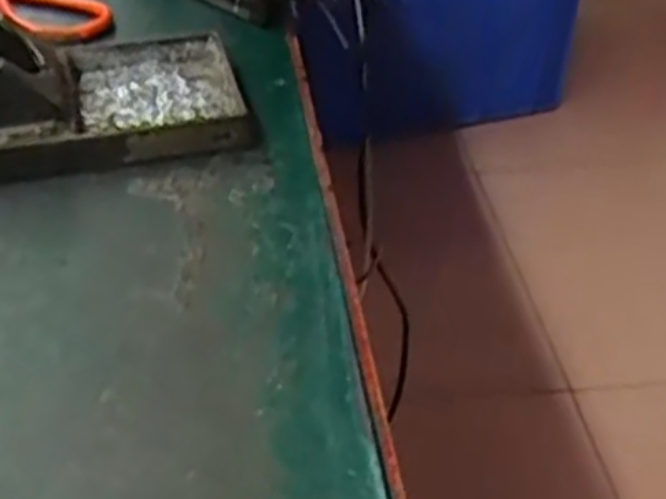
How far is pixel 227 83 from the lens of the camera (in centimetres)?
43.9

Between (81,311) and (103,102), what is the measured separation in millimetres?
132

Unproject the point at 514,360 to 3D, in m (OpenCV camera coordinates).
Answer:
(0.247, 0.151, 1.372)

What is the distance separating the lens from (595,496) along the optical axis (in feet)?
4.632

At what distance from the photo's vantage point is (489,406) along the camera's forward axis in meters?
1.347

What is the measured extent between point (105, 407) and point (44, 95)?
150 mm

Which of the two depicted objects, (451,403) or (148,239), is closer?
(148,239)

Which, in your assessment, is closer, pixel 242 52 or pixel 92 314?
pixel 92 314

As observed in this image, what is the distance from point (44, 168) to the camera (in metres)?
0.400

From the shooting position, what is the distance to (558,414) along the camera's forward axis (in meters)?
1.354

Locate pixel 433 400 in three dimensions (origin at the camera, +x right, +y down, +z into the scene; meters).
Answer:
(0.135, 0.204, 1.353)

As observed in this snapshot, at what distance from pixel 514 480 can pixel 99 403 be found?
117.7cm

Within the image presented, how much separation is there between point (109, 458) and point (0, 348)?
6.4cm

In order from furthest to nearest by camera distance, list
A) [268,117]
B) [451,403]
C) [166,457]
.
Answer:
1. [451,403]
2. [268,117]
3. [166,457]

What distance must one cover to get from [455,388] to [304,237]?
3.285ft

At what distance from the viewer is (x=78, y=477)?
289mm

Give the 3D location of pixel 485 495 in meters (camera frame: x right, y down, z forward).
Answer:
(0.213, 0.345, 1.419)

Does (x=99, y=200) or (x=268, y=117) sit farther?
(x=268, y=117)

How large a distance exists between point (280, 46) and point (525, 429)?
985 mm

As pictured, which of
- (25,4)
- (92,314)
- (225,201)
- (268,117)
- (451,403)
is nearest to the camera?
(92,314)

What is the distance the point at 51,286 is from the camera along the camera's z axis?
0.351 meters

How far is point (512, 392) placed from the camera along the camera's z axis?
1.335 metres

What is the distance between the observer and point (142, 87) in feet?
1.457
